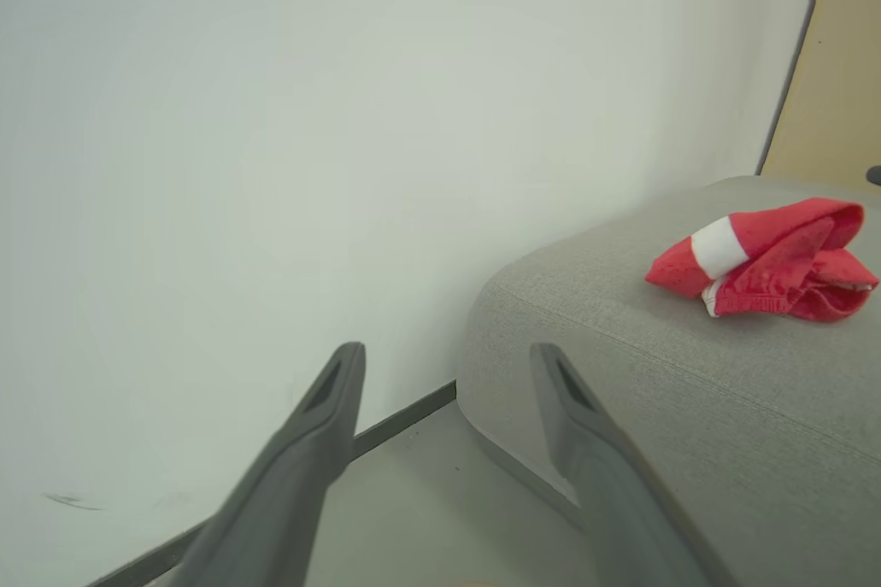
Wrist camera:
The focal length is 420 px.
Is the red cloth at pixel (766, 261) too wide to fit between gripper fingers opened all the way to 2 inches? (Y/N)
Y
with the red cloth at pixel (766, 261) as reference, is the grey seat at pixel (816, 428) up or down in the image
down
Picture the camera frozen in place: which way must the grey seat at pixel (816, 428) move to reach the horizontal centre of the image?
left
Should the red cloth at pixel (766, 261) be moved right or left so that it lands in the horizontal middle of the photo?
left
